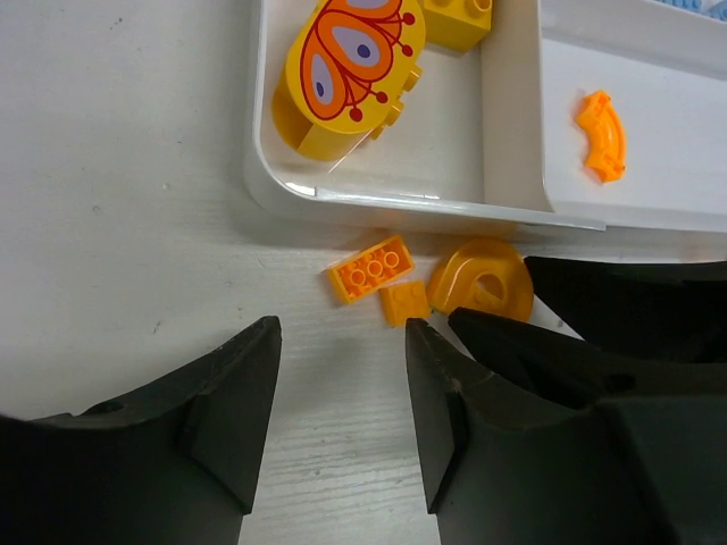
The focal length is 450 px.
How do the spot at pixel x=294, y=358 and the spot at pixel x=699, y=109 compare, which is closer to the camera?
spot at pixel x=294, y=358
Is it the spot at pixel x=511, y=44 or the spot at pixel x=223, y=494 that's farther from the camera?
spot at pixel x=511, y=44
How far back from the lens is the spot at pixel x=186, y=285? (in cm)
16.1
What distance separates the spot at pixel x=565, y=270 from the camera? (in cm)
18.5
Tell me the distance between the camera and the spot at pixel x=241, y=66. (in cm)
17.0
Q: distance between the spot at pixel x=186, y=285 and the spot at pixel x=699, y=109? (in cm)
28.8
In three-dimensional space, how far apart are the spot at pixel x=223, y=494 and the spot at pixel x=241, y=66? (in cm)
15.0
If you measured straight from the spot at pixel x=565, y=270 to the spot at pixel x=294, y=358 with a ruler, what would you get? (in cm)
11.7
